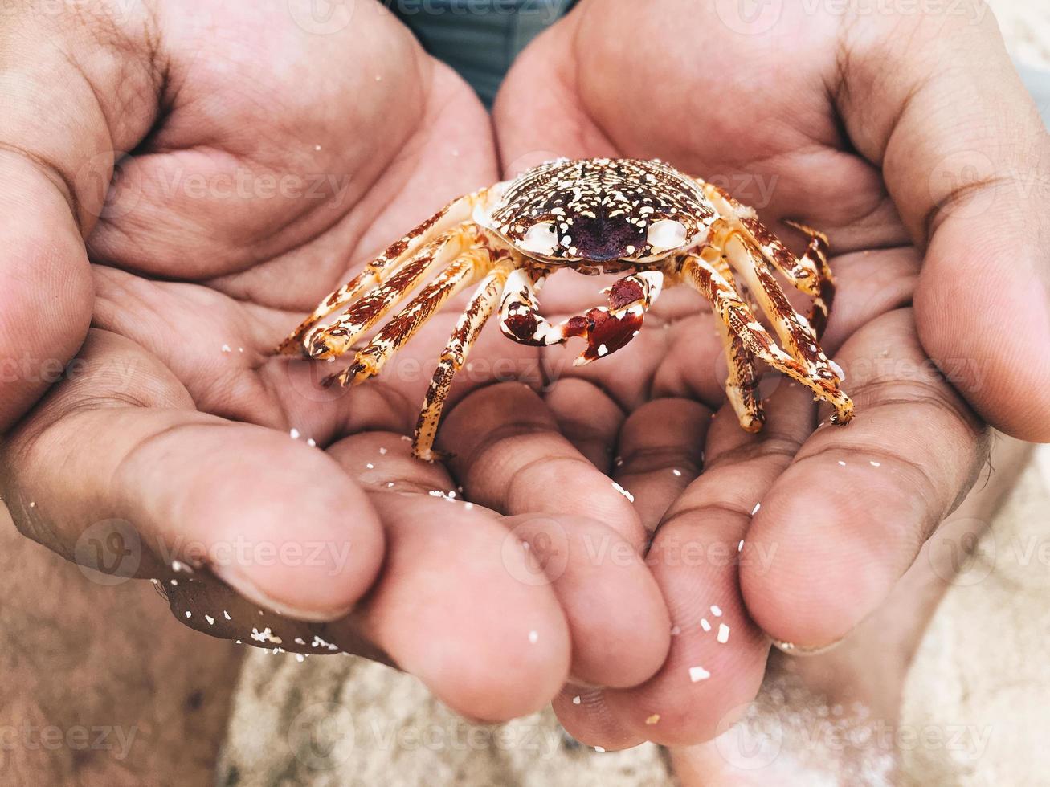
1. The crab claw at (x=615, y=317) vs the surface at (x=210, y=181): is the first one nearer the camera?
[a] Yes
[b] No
[a]
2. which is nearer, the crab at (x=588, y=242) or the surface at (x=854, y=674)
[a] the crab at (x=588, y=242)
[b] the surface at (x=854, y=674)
[a]
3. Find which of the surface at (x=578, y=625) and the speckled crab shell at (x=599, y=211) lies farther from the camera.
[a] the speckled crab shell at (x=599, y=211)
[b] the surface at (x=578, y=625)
[a]
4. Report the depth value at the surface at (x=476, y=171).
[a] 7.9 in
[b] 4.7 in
[a]
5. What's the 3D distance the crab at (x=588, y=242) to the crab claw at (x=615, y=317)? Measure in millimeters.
15 mm
